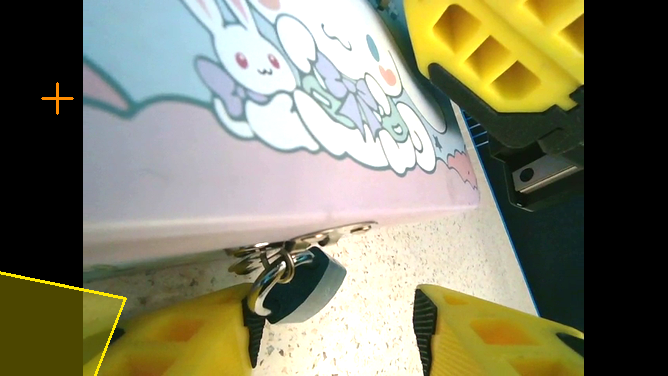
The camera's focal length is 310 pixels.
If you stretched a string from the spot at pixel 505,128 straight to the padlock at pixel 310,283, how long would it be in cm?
8cm
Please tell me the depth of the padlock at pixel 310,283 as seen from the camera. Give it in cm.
9cm
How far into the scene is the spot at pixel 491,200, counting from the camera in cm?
49cm
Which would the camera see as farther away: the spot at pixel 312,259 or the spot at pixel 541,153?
The spot at pixel 541,153
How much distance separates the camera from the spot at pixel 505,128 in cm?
9cm
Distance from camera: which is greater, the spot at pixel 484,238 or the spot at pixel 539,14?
The spot at pixel 484,238
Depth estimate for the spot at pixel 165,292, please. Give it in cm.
9cm
